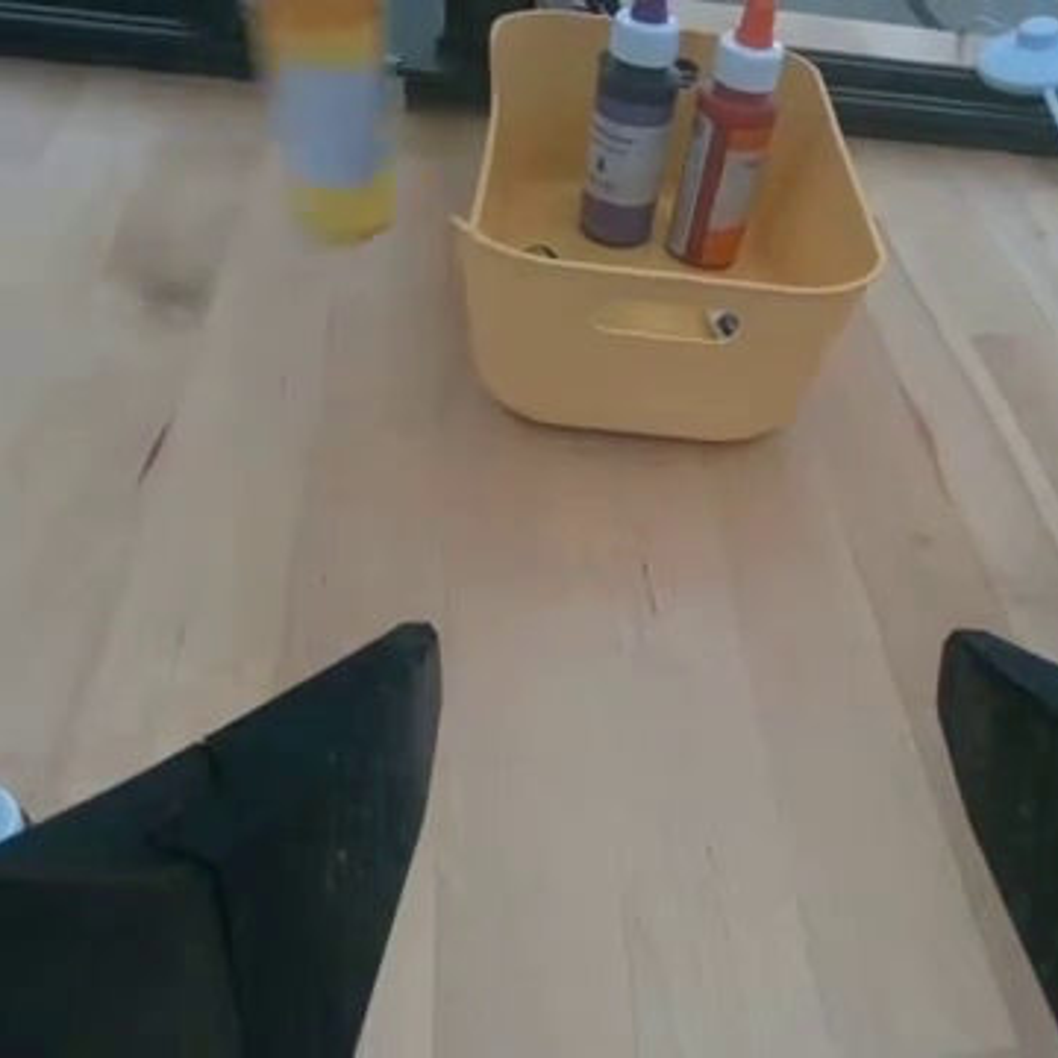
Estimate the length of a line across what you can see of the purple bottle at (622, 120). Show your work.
Real span ≈ 2.9 cm
Endpoints: (596, 117), (669, 127)
Span in the image = √((669 − 596)² + (127 − 117)²) = 74 px
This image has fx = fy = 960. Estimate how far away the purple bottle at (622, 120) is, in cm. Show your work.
Distance = focal length × real span / span in the image = 960 × 2.9 / 74 = 37.6 cm
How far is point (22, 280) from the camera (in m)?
0.363
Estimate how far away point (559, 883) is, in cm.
23.5
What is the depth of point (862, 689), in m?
0.288
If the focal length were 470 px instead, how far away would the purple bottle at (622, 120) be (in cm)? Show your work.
Distance = focal length × real span / span in the image = 470 × 2.9 / 74 = 18.4 cm
